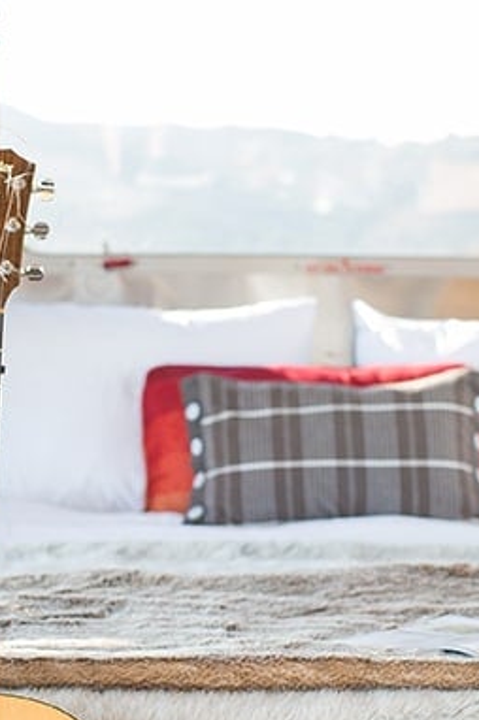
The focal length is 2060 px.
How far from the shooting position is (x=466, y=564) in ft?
11.0

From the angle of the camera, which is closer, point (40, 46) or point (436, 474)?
point (436, 474)

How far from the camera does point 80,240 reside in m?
4.95

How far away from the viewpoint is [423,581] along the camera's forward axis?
325 cm

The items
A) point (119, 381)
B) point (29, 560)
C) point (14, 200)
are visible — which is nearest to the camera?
point (14, 200)

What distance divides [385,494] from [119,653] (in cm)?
157

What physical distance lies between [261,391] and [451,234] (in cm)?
96

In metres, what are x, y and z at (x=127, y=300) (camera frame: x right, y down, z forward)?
(-0.27, -0.14, 4.90)

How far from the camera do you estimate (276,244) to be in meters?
4.95

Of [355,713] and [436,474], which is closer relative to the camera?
[355,713]

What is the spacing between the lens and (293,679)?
7.96 ft

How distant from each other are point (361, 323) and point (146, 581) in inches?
65.1

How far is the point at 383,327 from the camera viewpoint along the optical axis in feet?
15.5

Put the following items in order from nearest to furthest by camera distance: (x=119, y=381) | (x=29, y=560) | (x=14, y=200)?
(x=14, y=200) < (x=29, y=560) < (x=119, y=381)

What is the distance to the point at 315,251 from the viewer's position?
495 cm

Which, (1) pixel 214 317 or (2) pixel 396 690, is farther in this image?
(1) pixel 214 317

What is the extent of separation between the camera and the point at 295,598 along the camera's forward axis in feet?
10.2

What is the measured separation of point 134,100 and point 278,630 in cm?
238

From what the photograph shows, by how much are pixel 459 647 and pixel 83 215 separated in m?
2.58

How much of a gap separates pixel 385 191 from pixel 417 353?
20.2 inches

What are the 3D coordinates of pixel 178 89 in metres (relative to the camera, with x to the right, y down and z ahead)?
(-0.15, -0.64, 4.96)

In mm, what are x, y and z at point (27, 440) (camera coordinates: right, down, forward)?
(-447, 169, 4334)

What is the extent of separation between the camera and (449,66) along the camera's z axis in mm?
4966
